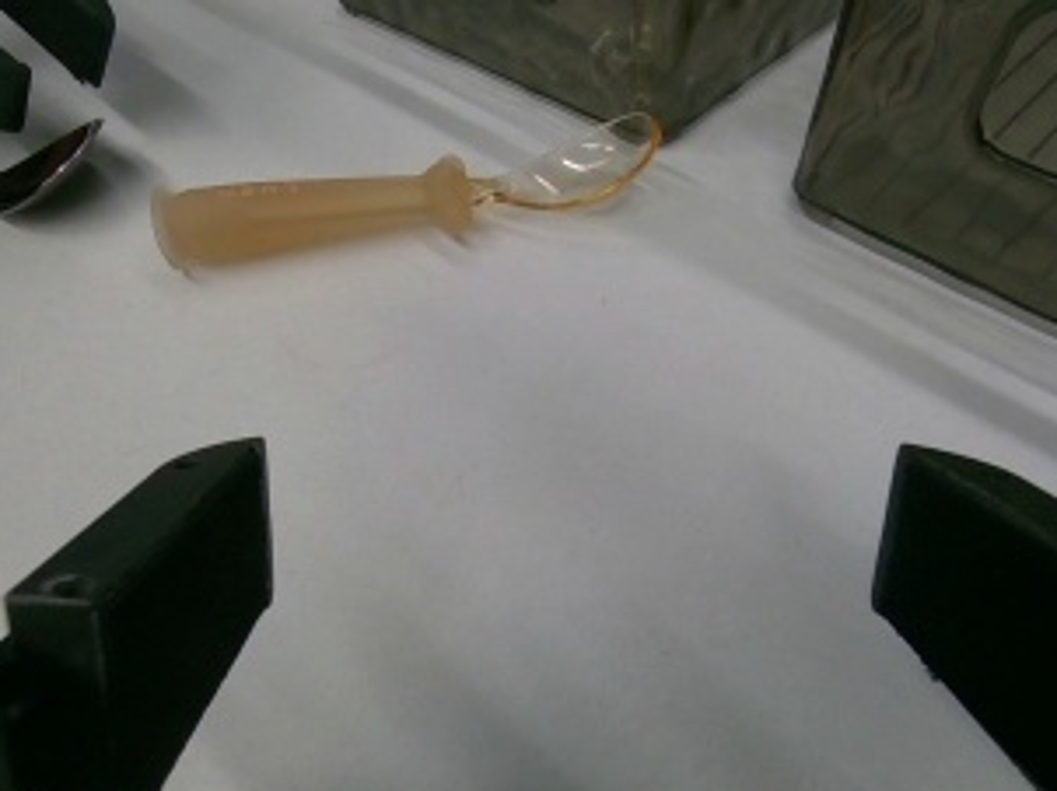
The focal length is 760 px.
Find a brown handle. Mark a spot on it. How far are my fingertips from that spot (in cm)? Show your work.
Where the fingertips would meet: pixel (556, 464), depth ≈ 11.2 cm
Brown handle: pixel (236, 222), depth ≈ 19.0 cm
Forward = object depth - fingertip depth = 19.0 - 11.2 = 7.8 cm
Right of the fingertips ≈ -7.4 cm
Down from the fingertips ≈ -5.6 cm
Straight-line distance = sqrt(forward^2 + right^2 + down^2) = sqrt(7.8^2 + (-7.4)^2 + (-5.6)^2) = 12.1 cm
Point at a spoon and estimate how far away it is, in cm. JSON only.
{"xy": [26, 183], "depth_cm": 21.5}
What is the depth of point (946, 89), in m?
0.147
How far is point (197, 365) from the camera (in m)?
0.179
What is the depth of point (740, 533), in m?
0.142
